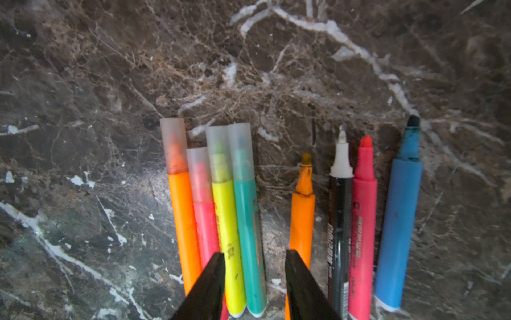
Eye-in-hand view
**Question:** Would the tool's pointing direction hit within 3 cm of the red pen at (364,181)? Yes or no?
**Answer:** no

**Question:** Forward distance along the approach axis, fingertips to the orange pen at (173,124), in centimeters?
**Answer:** 5.3 cm

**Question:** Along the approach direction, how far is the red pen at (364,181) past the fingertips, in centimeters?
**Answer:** 3.3 cm

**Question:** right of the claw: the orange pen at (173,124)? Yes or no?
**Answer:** no

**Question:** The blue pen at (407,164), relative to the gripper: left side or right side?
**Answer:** right

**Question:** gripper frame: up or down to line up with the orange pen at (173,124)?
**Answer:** up

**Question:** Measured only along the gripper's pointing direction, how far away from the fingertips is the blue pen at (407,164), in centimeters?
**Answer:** 3.4 cm

